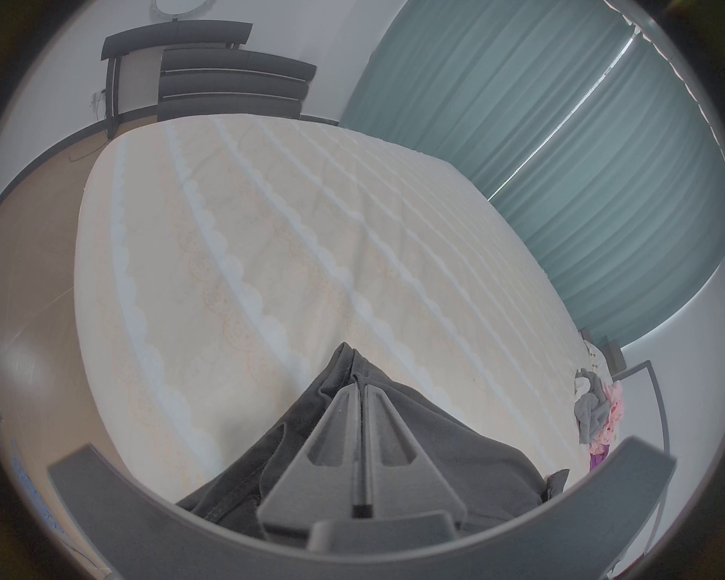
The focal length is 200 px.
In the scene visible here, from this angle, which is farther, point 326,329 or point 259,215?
point 259,215

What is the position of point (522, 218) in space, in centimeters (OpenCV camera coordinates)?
(113.9, -50.6, 109.3)

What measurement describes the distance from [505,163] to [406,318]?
5.080ft

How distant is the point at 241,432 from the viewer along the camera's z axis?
8.6 centimetres

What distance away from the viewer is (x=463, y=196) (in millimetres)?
626

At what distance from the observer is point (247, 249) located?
0.471ft

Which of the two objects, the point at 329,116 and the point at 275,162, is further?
the point at 329,116

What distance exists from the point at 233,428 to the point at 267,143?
1.138 feet

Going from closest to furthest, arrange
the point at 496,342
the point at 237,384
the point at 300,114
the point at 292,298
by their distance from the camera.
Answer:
the point at 237,384 < the point at 292,298 < the point at 496,342 < the point at 300,114

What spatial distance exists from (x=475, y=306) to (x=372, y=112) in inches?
81.22

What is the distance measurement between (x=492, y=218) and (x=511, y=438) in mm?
825

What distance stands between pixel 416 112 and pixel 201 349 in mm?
1937

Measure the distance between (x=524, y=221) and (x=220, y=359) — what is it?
1669 mm

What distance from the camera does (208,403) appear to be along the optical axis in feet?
0.28

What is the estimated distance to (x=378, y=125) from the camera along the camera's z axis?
4.833ft

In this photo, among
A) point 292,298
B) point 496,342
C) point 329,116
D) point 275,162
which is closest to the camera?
point 292,298

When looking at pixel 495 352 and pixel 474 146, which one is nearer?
pixel 495 352

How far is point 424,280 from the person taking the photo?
0.23 metres

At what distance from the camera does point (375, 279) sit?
192mm

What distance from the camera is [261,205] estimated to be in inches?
6.82

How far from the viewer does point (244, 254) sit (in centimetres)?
14.0

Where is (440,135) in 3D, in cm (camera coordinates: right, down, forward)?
(61.1, -118.6, 120.1)

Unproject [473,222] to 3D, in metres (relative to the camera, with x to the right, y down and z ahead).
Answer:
(0.318, -0.192, 0.492)
